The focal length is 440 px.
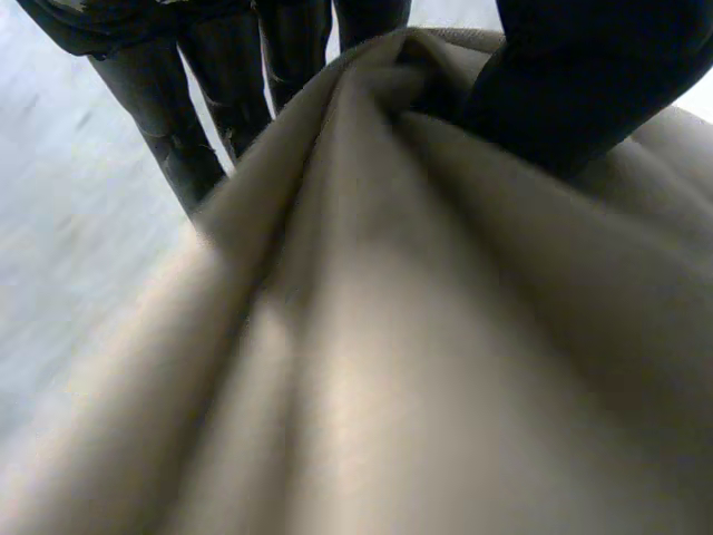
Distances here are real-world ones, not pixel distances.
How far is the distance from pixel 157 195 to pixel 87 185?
84 mm

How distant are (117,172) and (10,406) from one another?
0.322 meters

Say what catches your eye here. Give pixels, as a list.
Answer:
- beige cloth (401, 336)

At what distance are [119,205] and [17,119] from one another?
6.01 inches

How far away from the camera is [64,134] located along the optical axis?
0.548 metres

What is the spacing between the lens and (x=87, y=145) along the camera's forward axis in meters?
0.555

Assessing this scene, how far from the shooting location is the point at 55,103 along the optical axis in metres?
0.544

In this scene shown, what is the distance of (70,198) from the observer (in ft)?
1.809

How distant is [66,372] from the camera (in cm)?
55.5

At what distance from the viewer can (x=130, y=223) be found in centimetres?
57.0

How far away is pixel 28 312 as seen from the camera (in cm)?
54.2

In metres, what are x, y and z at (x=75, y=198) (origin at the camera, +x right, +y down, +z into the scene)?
(-0.360, -0.092, 0.553)

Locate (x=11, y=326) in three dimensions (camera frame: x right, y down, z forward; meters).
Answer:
(-0.430, 0.068, 0.538)

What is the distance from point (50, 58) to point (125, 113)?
0.103 m

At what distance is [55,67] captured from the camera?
543 millimetres
